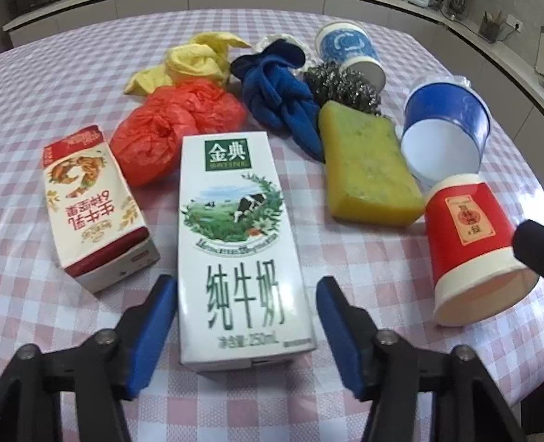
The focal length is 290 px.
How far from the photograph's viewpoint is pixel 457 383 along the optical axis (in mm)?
58

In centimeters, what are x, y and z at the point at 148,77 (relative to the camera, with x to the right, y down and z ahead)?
(-12.6, -15.0, 24.7)

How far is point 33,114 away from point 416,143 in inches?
15.50

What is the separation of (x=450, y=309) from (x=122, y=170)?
205 millimetres

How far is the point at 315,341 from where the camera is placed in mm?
104

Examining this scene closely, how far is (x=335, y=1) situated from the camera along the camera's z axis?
1.255 m

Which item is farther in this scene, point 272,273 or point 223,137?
point 223,137

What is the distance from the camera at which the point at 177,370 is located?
12.2 cm

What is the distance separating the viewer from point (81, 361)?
59 millimetres

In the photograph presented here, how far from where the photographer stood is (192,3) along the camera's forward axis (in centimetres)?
119.3

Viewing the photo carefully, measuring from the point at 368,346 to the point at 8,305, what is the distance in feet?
0.667

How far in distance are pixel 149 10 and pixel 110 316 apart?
1.742m

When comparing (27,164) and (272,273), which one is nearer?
(272,273)

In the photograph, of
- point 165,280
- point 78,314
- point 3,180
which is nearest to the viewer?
point 165,280

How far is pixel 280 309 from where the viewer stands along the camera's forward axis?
11.0 centimetres

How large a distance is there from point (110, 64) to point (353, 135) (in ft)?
1.062

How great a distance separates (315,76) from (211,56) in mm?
95

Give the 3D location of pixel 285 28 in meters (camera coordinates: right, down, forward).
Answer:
(0.031, -0.322, 0.398)

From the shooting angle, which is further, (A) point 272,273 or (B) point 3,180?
(B) point 3,180

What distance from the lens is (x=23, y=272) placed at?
5.23 inches

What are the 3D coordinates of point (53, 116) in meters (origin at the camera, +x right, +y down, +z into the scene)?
(-0.234, -0.113, 0.224)

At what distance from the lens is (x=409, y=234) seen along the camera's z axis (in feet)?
0.608

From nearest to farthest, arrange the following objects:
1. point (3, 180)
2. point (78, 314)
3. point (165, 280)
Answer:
point (165, 280) → point (78, 314) → point (3, 180)
